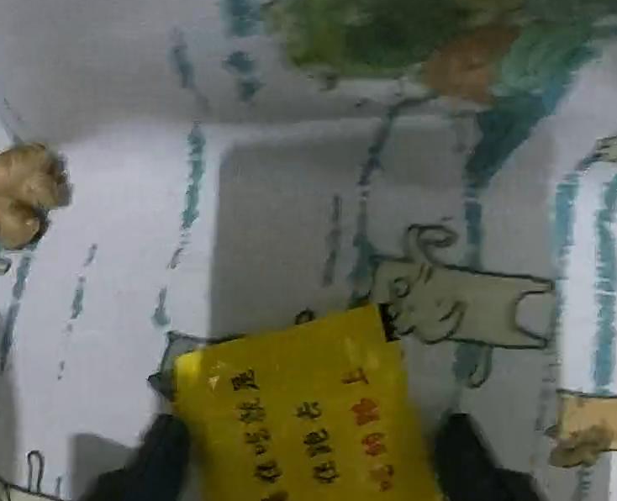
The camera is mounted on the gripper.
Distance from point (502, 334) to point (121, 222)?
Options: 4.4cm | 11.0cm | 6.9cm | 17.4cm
11.0cm

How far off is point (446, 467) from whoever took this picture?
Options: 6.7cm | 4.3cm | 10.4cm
10.4cm

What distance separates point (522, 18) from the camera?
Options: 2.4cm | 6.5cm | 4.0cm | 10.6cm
6.5cm

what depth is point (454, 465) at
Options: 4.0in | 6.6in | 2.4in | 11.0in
4.0in

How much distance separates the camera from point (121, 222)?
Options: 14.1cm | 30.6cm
14.1cm

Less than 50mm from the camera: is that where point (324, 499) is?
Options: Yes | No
No

